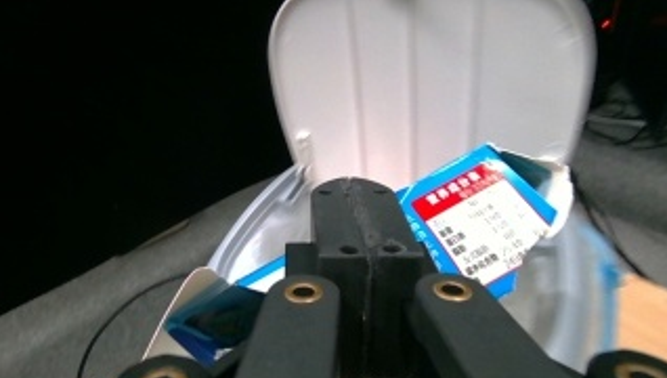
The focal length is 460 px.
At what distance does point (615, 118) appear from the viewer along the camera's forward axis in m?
1.876

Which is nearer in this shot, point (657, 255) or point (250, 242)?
point (250, 242)

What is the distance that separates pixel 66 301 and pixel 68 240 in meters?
0.289

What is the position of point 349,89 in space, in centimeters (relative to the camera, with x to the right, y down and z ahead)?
(0.9, -5.8, 26.6)

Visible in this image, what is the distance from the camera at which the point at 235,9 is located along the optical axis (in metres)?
1.243

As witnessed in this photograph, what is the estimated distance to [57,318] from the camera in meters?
1.383

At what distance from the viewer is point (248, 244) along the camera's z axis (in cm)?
27.4

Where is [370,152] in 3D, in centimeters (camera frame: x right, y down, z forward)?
(2.2, -2.3, 28.5)

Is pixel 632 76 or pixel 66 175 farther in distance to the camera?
pixel 632 76

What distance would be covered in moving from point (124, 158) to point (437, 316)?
1.332 metres

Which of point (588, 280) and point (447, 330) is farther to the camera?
point (588, 280)

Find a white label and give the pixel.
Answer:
(479, 225)

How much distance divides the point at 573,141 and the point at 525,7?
7.0 cm

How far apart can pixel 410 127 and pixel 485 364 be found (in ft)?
0.714

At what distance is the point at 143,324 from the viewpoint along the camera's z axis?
4.328 ft

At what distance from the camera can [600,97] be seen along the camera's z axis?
196.3cm

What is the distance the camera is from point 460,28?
0.223 meters

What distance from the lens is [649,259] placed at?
133.0cm
